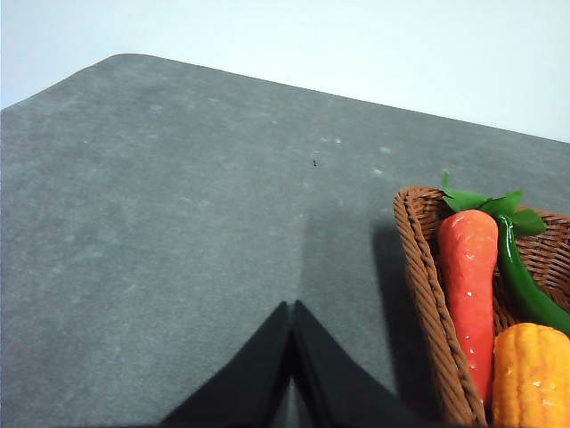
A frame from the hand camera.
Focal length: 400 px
depth at the spot at pixel (113, 198) = 355 millimetres
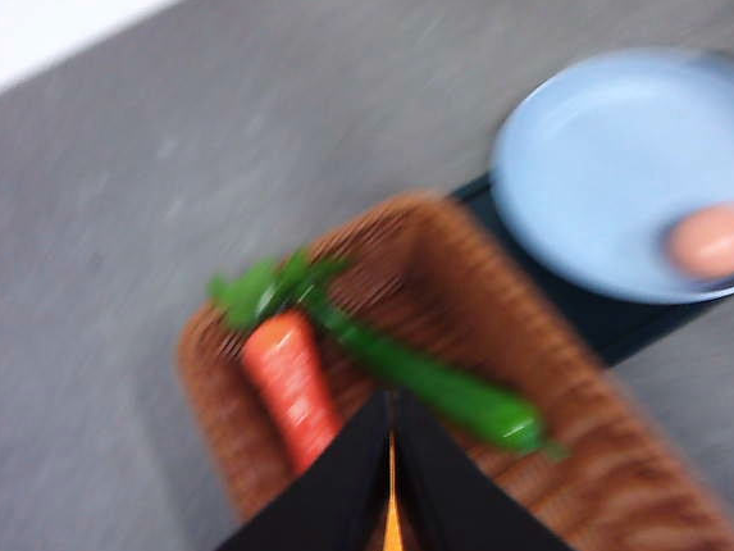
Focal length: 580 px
depth at the spot at pixel (701, 286) = 364 millimetres
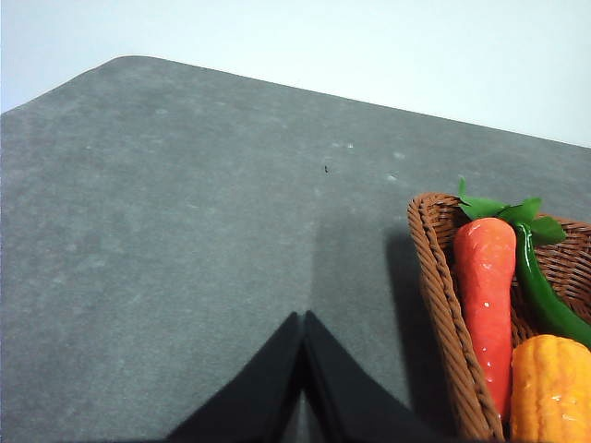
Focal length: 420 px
depth at the spot at pixel (372, 156) = 544 millimetres
